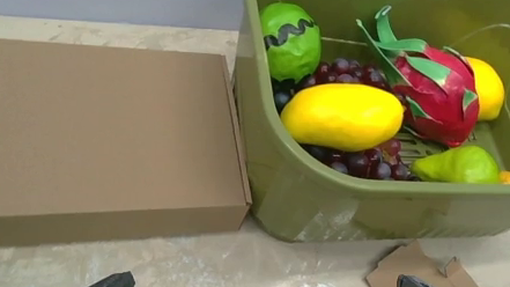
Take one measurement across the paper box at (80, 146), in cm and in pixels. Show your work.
True size ≈ 18.7 cm
Endpoints: (80, 45), (80, 241)
Apparent size = 241 - 45 = 196 px
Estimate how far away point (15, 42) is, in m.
0.410
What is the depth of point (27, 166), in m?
0.362
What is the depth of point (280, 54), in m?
0.430
